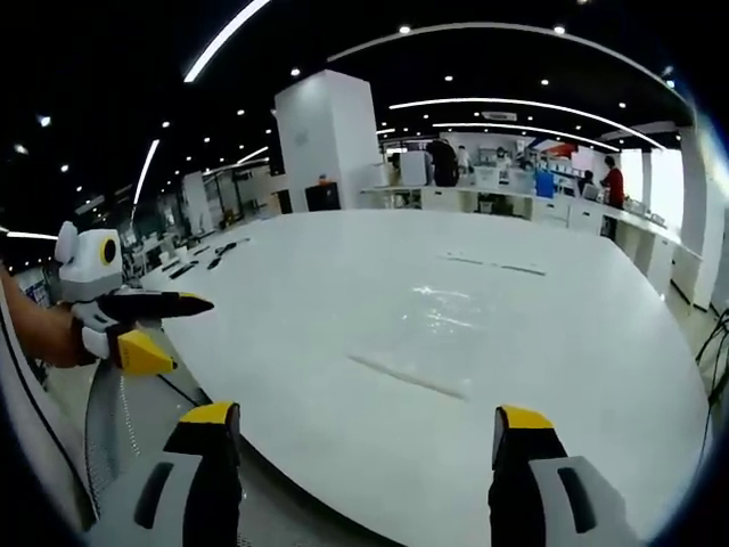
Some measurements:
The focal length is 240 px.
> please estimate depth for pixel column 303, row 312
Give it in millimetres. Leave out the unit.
453
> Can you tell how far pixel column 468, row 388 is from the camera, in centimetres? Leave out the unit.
25.5
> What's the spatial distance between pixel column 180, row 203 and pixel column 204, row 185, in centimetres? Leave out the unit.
79.9
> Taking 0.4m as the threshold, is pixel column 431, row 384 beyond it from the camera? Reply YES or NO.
NO
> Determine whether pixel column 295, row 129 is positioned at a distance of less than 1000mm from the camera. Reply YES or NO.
NO
